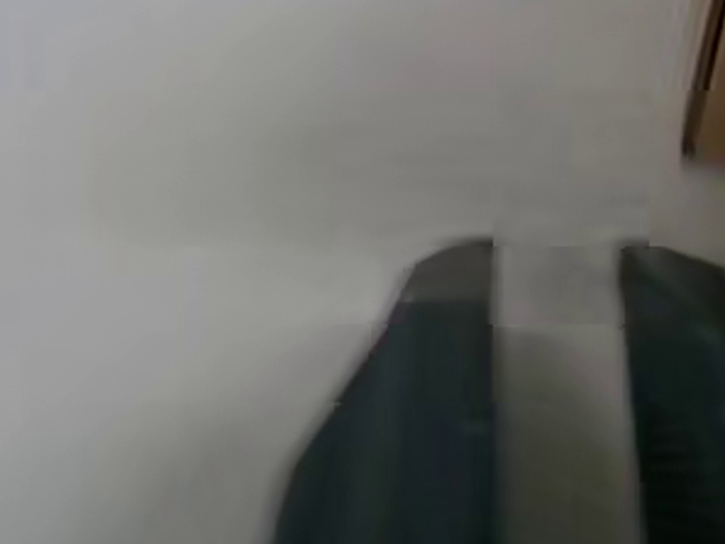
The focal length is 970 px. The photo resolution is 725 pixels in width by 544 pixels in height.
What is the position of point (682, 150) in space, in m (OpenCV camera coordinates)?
(0.039, -0.015, 0.114)

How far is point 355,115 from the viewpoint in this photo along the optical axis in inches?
5.03

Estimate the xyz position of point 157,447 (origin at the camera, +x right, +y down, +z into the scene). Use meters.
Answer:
(-0.019, 0.017, 0.095)

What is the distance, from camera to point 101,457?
0.095 metres

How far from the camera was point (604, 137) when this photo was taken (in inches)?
4.65

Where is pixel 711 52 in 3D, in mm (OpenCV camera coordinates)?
(39, -25, 102)

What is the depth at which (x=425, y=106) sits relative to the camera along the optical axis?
0.419ft

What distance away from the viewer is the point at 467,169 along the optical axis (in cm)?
11.8

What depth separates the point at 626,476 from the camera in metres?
0.082

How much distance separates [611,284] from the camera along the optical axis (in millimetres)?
102

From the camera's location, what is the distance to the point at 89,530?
0.090m

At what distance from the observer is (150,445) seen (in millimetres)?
96
